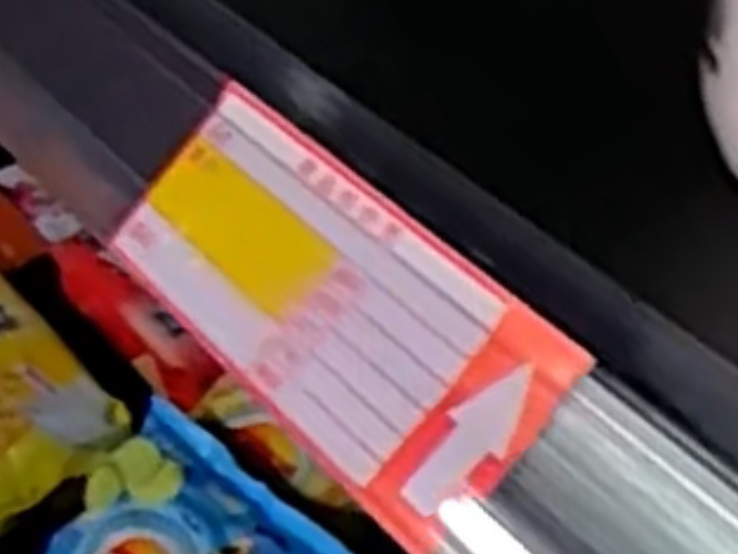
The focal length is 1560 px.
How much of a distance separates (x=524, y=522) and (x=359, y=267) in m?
0.049

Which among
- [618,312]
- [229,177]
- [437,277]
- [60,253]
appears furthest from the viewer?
[60,253]

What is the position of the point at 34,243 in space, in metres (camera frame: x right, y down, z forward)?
(-0.183, -0.018, 0.842)

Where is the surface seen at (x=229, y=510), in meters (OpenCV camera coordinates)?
(-0.056, 0.093, 0.628)

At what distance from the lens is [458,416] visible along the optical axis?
23.4 centimetres

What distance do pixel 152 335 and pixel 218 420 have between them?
7.4 centimetres

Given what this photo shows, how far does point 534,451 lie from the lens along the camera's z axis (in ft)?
0.755

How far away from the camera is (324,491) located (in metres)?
0.657

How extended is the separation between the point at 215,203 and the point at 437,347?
57 millimetres

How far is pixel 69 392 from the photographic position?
2.336 ft

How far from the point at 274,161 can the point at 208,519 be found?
1.235 ft

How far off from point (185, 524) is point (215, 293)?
1.233 ft

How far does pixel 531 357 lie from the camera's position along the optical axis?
9.15 inches

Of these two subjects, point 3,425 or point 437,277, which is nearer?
point 437,277

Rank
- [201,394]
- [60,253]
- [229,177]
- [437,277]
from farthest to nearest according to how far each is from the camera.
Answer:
[60,253], [201,394], [229,177], [437,277]

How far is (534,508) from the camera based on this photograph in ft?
0.765

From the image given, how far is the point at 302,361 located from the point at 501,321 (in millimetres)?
34

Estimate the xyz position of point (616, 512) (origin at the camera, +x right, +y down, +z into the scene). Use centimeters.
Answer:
(3.5, 3.3, 23.0)

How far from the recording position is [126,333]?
2.504 feet

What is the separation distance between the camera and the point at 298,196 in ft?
0.871

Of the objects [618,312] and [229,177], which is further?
[229,177]

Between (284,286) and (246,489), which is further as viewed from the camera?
(246,489)

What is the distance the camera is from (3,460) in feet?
2.251
